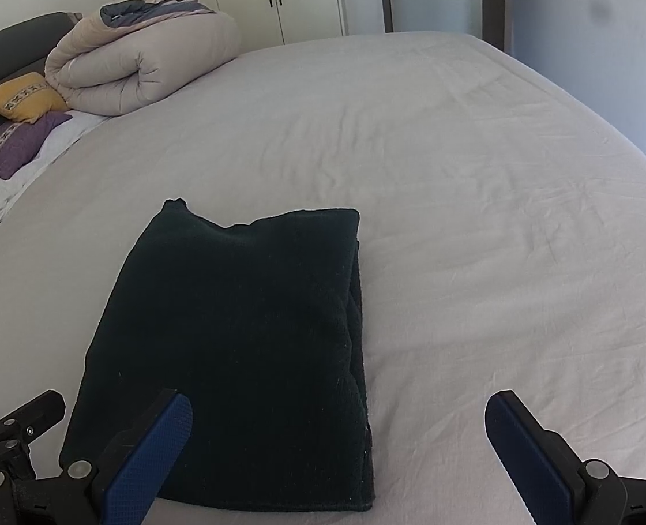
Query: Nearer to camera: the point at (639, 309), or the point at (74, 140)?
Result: The point at (639, 309).
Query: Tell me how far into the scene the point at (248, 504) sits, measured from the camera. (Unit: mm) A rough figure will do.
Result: 189 mm.
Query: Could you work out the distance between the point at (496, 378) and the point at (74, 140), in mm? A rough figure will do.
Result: 1715 mm.
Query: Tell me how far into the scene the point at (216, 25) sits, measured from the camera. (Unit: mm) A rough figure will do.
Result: 1348 mm.
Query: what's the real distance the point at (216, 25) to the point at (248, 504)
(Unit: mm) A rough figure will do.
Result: 1772 mm.
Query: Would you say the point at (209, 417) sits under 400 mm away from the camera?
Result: Yes.
